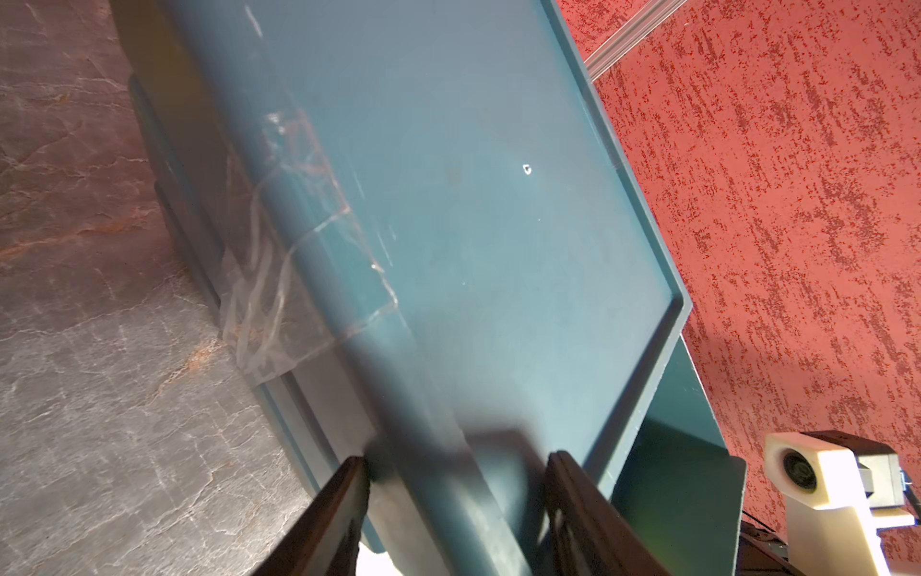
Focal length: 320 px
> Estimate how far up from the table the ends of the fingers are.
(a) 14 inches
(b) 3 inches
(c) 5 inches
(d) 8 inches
(d)
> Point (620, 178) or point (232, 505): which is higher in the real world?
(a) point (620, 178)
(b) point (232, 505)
(a)
